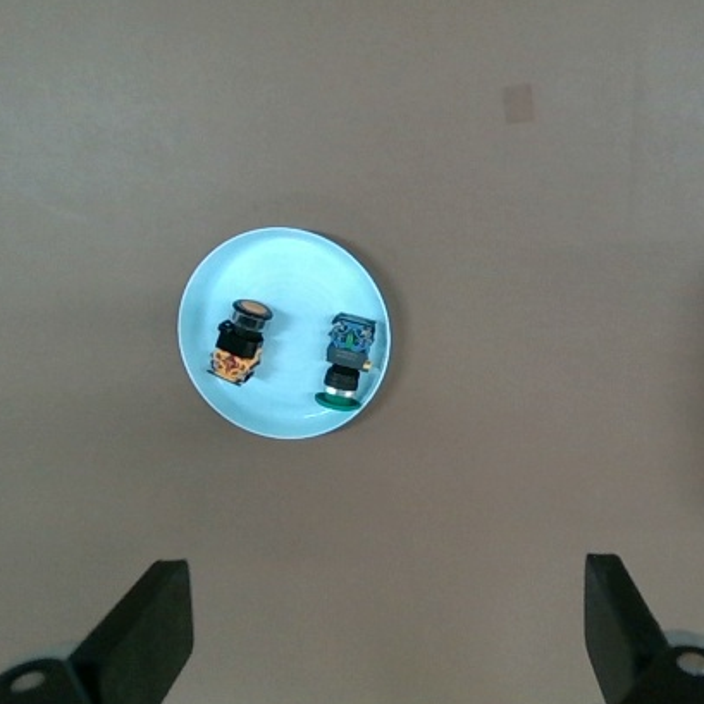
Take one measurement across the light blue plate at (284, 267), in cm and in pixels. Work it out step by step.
True size ≈ 18.1 cm
Edges: (211, 406), (355, 262)
Size in the image = √((355 - 211)² + (406 - 262)²) = 204 px
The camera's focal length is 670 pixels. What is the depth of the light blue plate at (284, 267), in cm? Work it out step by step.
Distance = focal length · true size / size in the image = 670 · 18.1 / 204 = 59.4 cm
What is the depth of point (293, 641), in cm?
64.3
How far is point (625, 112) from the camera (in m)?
0.54
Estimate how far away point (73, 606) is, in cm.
65.4
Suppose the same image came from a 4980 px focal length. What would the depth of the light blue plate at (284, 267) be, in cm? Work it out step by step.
Distance = focal length · true size / size in the image = 4980 · 18.1 / 204 = 441.9 cm
